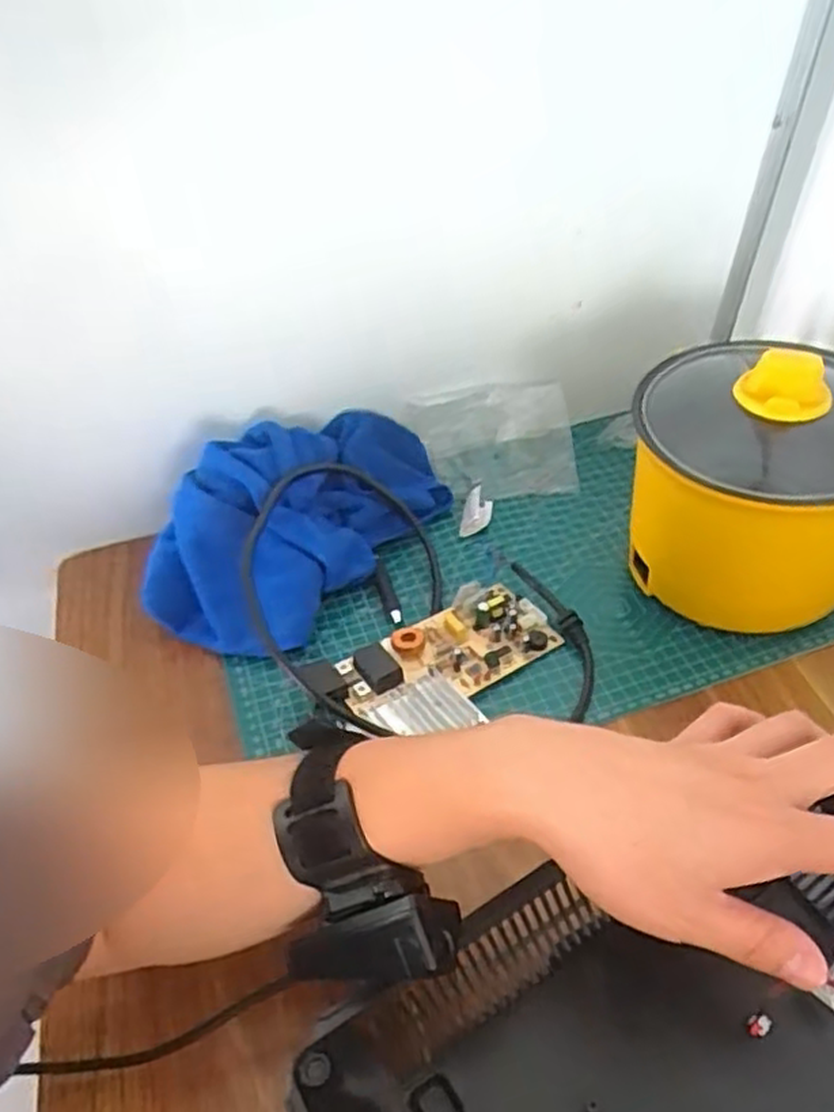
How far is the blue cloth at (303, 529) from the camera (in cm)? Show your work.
Opposite edges: (165, 629), (388, 417)
Actual size ~ 21.4 cm
Size in the image = sqrt((388 - 165)**2 + (629 - 417)**2) = 308 px
Focal length ~ 800 px
Distance = focal length * actual size / size in the image = 800 * 21.4 / 308 = 55.6 cm
